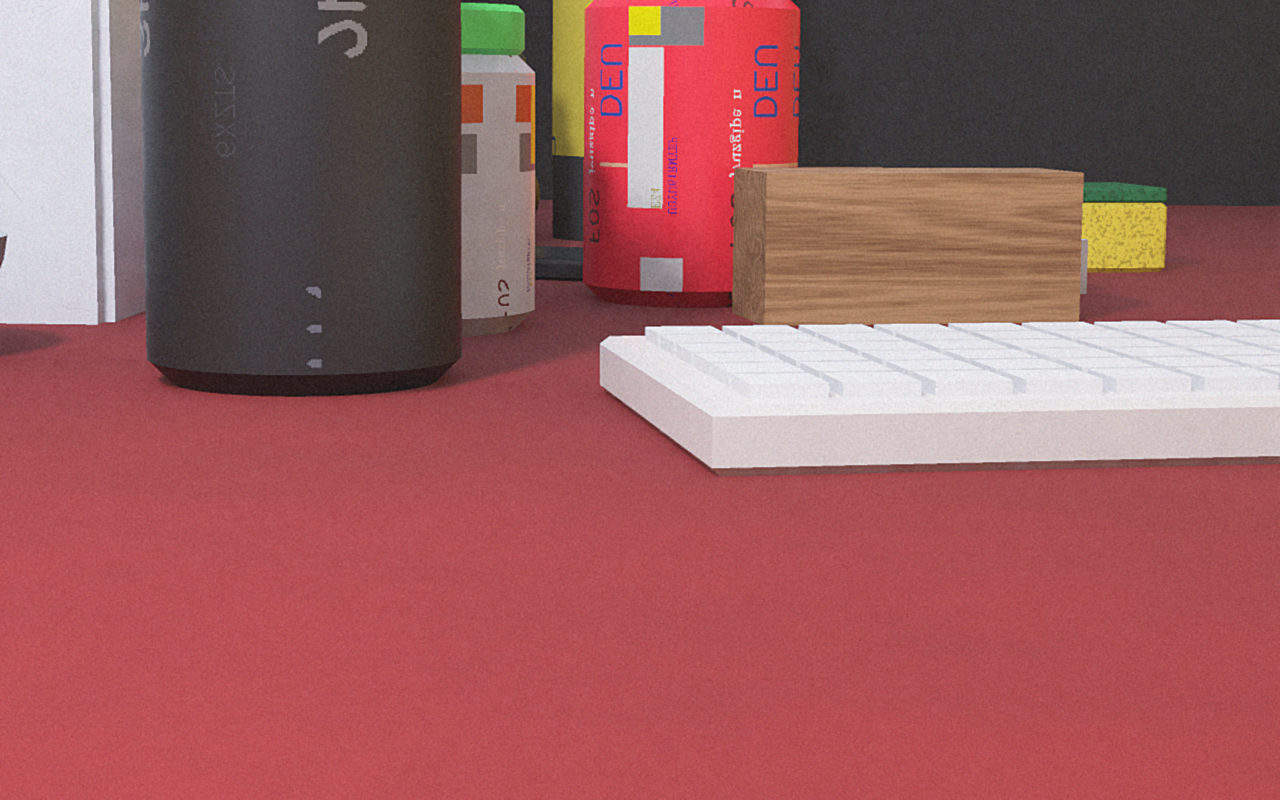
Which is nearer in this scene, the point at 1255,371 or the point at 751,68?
the point at 1255,371

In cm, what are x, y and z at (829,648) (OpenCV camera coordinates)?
(2.6, 3.4, 32.7)

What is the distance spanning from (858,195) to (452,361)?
7.88 inches

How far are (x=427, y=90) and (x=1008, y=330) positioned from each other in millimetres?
151

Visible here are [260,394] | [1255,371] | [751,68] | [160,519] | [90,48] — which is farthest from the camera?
[751,68]

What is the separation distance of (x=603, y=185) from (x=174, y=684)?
526 mm

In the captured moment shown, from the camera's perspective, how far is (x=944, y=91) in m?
1.521

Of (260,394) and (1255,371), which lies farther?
(260,394)

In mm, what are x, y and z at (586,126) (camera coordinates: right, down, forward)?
(-18, -94, 828)

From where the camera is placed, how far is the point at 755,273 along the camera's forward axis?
0.767 metres

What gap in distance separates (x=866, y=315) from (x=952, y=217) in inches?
1.63

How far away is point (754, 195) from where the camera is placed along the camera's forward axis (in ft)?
2.514

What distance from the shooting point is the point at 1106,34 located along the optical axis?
4.972 ft

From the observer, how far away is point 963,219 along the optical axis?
2.508ft

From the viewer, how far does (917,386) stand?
1.580 ft

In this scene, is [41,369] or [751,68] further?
[751,68]

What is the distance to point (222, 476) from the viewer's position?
0.464m

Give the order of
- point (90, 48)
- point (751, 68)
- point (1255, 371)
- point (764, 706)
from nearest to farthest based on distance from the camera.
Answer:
point (764, 706) < point (1255, 371) < point (90, 48) < point (751, 68)

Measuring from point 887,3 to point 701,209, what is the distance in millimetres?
745

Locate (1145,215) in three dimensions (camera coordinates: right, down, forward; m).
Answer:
(0.205, -0.075, 0.979)

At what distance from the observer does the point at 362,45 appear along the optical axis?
56.8 cm

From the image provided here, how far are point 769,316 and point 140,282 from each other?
0.204 m

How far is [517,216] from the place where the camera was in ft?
2.370
